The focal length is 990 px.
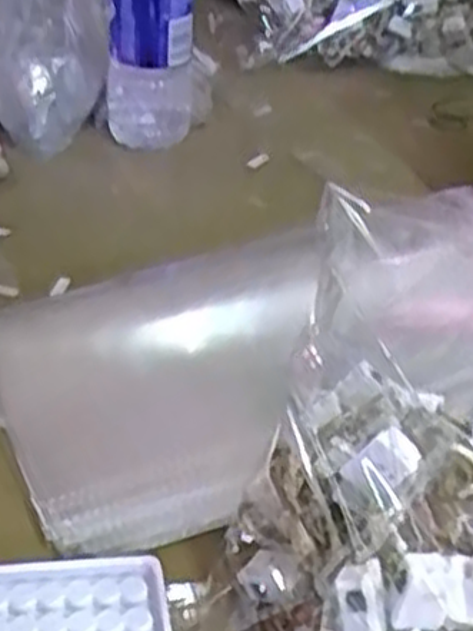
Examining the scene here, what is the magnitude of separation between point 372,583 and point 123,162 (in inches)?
17.95

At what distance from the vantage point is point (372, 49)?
2.968ft

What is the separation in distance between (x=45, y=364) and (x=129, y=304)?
0.065 meters

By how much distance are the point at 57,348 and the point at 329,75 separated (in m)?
0.446

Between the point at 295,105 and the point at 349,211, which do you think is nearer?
the point at 349,211

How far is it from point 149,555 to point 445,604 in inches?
5.17

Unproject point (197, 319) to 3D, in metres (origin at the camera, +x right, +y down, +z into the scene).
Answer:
(-0.022, 0.003, 0.559)

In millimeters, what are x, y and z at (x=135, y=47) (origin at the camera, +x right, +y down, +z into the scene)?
(-72, -189, 711)

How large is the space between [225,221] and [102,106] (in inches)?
5.82

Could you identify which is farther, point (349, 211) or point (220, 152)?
point (220, 152)

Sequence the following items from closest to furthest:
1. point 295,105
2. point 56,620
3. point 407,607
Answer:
point 407,607
point 56,620
point 295,105

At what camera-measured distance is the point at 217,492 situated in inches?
17.88

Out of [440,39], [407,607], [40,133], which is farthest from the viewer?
[440,39]

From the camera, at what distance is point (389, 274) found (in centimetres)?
40.2

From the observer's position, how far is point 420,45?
0.913m

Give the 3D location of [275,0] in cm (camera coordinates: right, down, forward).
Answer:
(3.3, -27.6, 90.0)

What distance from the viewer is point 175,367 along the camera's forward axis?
1.760ft

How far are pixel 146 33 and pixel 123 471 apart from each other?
0.359 metres

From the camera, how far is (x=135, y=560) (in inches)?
16.65

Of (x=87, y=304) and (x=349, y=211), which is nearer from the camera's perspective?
(x=349, y=211)

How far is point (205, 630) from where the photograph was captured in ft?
1.297

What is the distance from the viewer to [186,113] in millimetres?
760

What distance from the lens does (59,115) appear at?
2.461 ft
